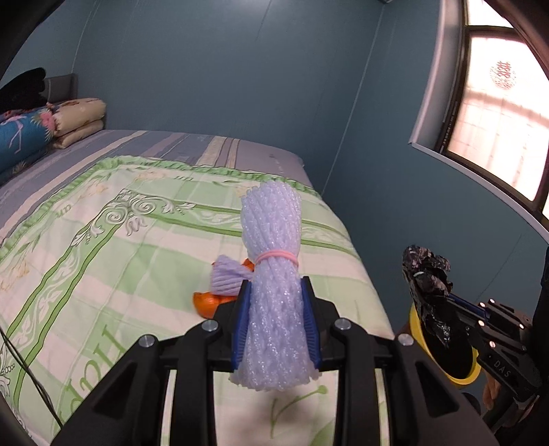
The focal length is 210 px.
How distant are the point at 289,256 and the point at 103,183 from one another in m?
0.706

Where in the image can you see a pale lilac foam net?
(272, 274)

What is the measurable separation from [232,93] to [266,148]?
0.520m

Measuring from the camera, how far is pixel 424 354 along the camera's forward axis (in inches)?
2.10

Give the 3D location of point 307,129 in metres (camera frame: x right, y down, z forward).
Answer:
(0.255, -0.807, 1.487)

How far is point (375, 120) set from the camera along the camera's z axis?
108.3 centimetres

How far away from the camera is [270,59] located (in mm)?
1151

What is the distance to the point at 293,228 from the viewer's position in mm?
142

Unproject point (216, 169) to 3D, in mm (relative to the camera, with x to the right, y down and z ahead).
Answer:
(-243, -266, 834)

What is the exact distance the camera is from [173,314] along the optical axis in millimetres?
283

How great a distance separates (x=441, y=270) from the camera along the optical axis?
0.177 m

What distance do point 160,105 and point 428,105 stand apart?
5.884 feet

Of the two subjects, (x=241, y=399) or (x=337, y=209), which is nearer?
(x=241, y=399)

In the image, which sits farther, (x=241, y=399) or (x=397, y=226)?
(x=397, y=226)

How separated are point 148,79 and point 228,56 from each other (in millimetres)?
668

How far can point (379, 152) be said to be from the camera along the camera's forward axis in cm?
104.1

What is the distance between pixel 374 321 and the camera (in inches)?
13.39

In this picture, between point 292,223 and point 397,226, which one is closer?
point 292,223
